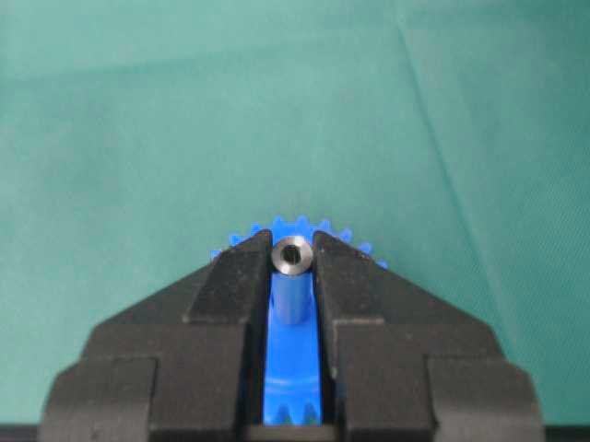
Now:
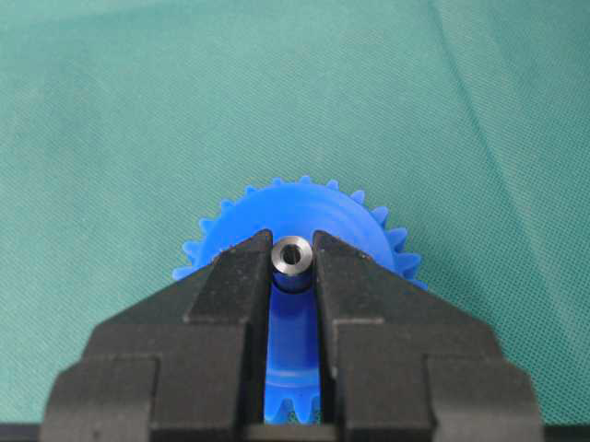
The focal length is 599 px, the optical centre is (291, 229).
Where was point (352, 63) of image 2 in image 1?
[339, 115]
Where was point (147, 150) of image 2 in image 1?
[160, 188]
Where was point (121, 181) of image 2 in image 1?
[137, 215]
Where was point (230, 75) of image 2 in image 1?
[233, 123]
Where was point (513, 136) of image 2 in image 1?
[476, 183]
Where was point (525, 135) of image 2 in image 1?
[486, 183]
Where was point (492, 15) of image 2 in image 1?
[462, 76]
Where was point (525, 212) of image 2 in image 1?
[484, 249]
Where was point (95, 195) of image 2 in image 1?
[114, 227]
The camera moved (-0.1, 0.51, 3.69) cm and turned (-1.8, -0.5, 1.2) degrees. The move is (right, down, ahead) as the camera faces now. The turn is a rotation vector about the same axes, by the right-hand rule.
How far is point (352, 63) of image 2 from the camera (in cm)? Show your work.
In image 1: (339, 115)
Lens distortion: small
With the camera's turn undone = (339, 115) rotated by (1.8, 0.5, -1.2) degrees = (342, 94)
Disparity in y = 94 - 63 = 31 px
Pixels from centre = 94 - 229 = -135 px
Depth = (focal length × move down - pixels from centre × move ahead) / disparity = (599 × 0.51 - (-135) × 3.69) / 31 = (305.49 - (-498.15)) / 31 = 803.64 / 31 = 25.9 cm
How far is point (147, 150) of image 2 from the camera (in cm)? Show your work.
In image 1: (160, 188)
Lens distortion: small
With the camera's turn undone = (160, 188) rotated by (1.8, 0.5, -1.2) degrees = (164, 172)
Disparity in y = 172 - 150 = 22 px
Pixels from centre = 172 - 229 = -57 px
Depth = (focal length × move down - pixels from centre × move ahead) / disparity = (599 × 0.51 - (-57) × 3.69) / 22 = (305.49 - (-210.33)) / 22 = 515.82 / 22 = 23.4 cm
